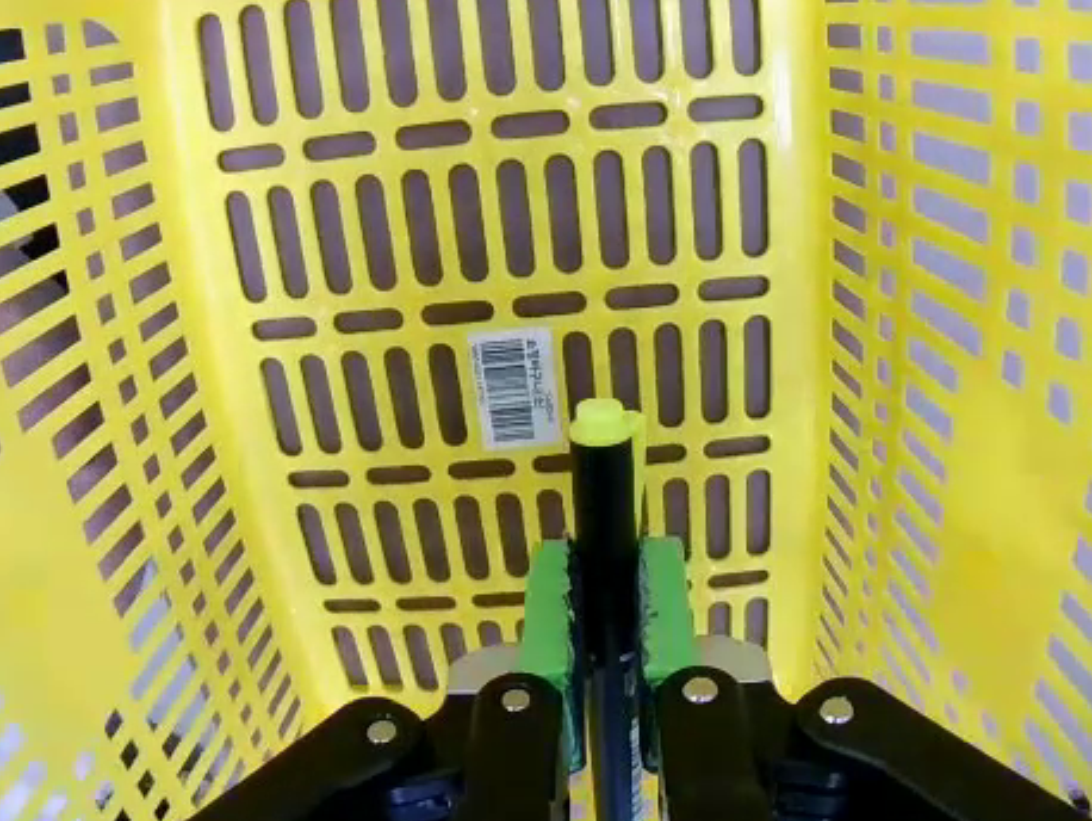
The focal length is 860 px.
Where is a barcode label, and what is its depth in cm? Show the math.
Position in the image: (516, 385)
Opposite edges: (477, 393), (553, 385)
Size in the image = √((553 − 477)² + (393 − 385)²) = 76 px
Actual size ≈ 2.4 cm
Distance = focal length × actual size ÷ size in the image = 860 × 2.4 ÷ 76 = 27.2 cm
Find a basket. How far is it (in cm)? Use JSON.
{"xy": [1012, 227], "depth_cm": 14.7}
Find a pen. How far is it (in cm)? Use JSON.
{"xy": [604, 492], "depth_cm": 14.1}
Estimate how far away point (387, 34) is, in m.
0.227
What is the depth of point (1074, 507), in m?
0.135
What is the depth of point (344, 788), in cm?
9.2
